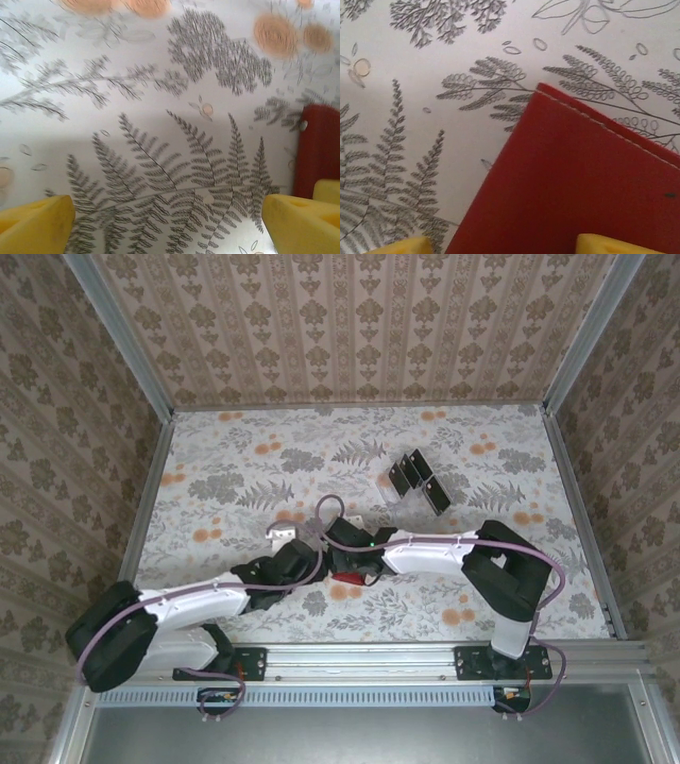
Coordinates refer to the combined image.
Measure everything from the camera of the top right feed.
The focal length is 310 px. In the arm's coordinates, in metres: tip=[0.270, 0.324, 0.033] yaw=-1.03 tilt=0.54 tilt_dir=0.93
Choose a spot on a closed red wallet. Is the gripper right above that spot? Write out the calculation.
Closed red wallet: pixel (593, 188)
Spot straight below the gripper: (504, 249)
Error right in the image: about 0.027 m
Error up in the image: about 0.019 m
Image right, in the arm's axes = (cos(yaw), sin(yaw)) = (cos(-1.03), sin(-1.03)) = (0.515, -0.857)
Image up, in the arm's axes = (-sin(yaw), cos(yaw)) = (0.857, 0.515)
Move = error right * image right + error up * image up = 0.027 * (0.515, -0.857) + 0.019 * (0.857, 0.515) = (0.030, -0.013) m
Target = tip + move = (0.270, 0.324) + (0.030, -0.013) = (0.300, 0.311) m
Distance to move = sqrt(0.030^2 + (-0.013)^2) = 0.033 m
Lined up (within 0.02 m)? 0.033 >= 0.02, so no
